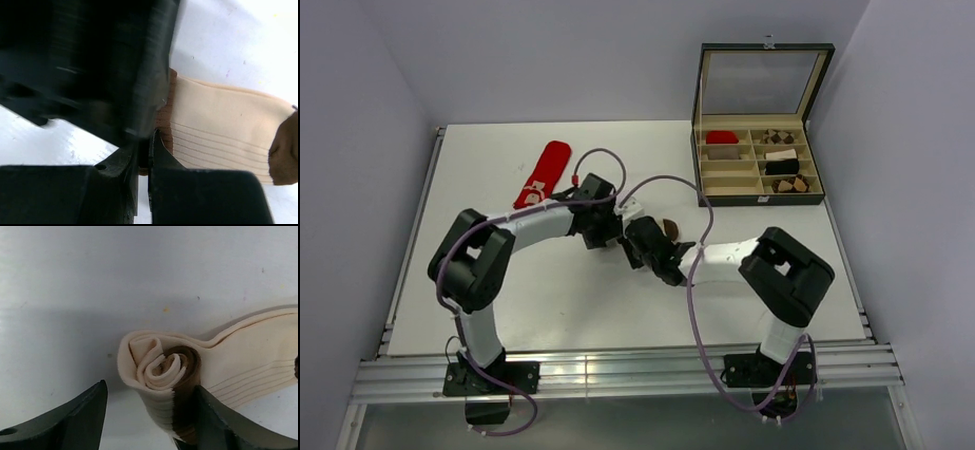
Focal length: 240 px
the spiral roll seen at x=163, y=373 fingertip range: 0.6 inches
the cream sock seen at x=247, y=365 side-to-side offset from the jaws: Right by 2.9 inches
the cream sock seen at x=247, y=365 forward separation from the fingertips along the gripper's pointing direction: 1.4 inches
